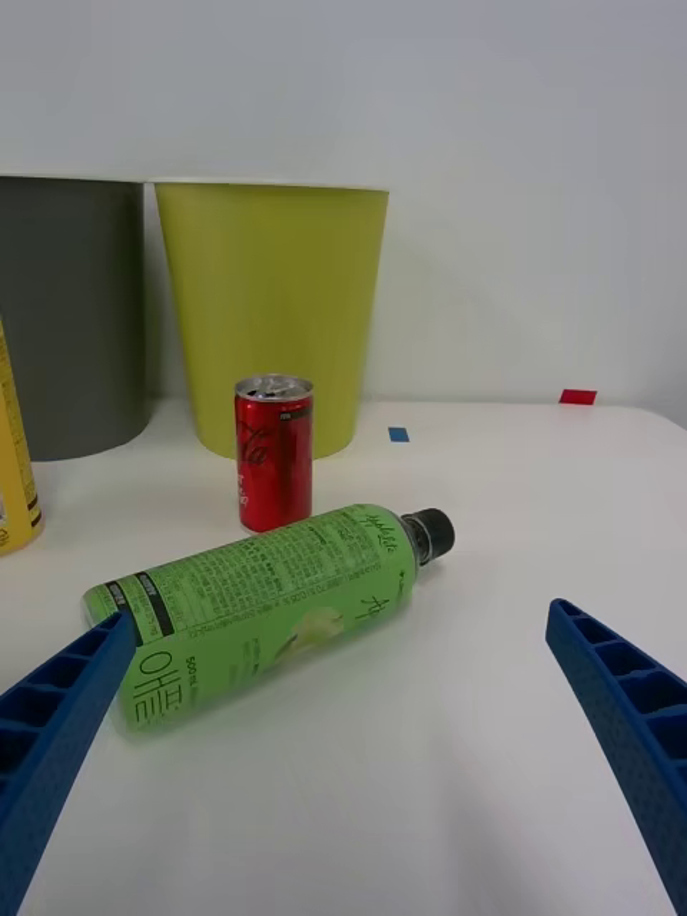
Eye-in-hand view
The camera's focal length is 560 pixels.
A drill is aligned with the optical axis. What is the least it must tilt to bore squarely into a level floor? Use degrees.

Approximately 65 degrees.

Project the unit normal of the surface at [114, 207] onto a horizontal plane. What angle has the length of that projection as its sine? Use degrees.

Approximately 80 degrees.

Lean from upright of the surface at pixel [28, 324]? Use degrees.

Approximately 3 degrees.

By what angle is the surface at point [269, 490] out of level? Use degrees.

Approximately 88 degrees.

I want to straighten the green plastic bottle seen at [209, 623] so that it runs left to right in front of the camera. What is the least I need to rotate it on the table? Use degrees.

Approximately 34 degrees.

